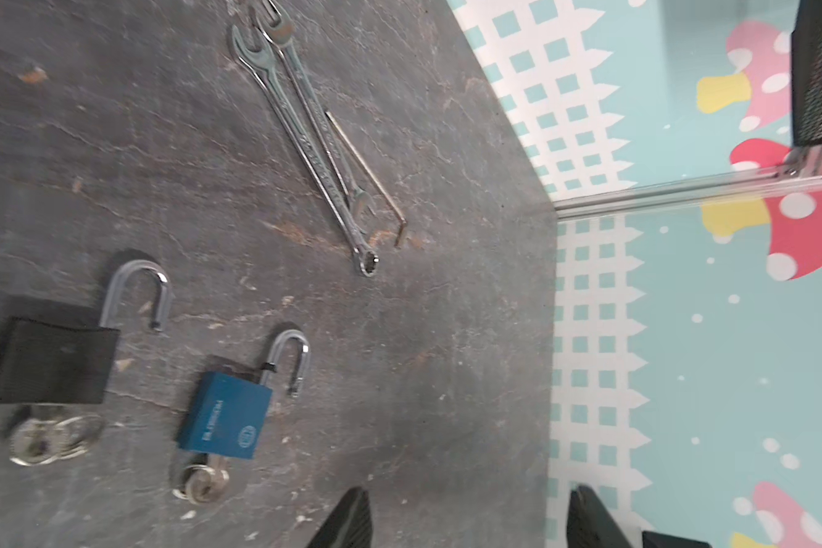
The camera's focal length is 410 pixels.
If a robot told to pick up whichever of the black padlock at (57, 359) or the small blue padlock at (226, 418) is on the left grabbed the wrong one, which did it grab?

the small blue padlock

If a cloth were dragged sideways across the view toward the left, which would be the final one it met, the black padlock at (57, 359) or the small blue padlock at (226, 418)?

the black padlock

